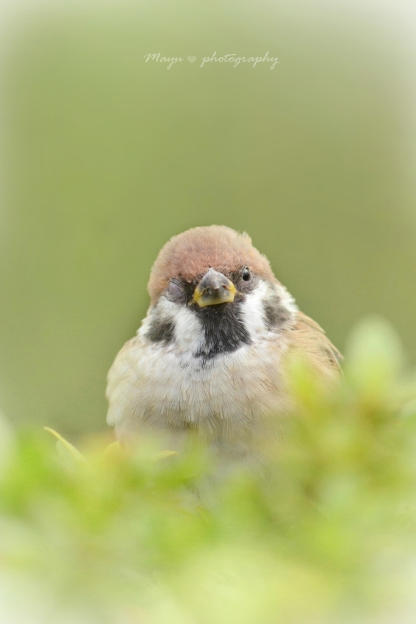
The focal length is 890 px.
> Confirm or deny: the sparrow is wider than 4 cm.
Yep
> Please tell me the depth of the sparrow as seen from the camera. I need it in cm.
23.0
